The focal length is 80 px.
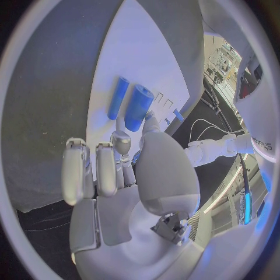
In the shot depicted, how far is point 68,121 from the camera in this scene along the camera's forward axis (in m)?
0.082

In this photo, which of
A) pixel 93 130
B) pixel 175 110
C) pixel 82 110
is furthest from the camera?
pixel 175 110

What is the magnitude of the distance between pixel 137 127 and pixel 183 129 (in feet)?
2.556

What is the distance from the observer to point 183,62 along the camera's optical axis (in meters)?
0.128

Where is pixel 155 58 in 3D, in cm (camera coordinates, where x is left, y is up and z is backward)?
(-2.7, 9.8, -9.3)

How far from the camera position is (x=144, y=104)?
0.104m

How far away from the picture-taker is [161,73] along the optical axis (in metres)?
0.119

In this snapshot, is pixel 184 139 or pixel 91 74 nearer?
pixel 91 74

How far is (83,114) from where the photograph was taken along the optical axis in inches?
3.60

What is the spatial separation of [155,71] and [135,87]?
0.155 ft

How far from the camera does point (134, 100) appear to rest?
0.344 feet

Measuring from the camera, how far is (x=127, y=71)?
0.086m

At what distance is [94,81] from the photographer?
7.2cm

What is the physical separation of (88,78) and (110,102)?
0.041 metres

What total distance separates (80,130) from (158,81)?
152 millimetres

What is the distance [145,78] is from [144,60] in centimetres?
2.5

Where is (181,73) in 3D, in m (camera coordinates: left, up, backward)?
(-0.111, 0.133, -0.153)

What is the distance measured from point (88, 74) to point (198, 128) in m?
0.876

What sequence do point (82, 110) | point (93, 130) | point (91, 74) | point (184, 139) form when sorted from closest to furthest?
point (91, 74), point (82, 110), point (93, 130), point (184, 139)

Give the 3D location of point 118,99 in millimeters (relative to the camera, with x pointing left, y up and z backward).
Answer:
(24, 40, -92)

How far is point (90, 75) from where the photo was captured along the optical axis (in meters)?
0.067

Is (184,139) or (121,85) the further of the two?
(184,139)

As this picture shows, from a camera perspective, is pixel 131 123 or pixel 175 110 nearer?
pixel 131 123
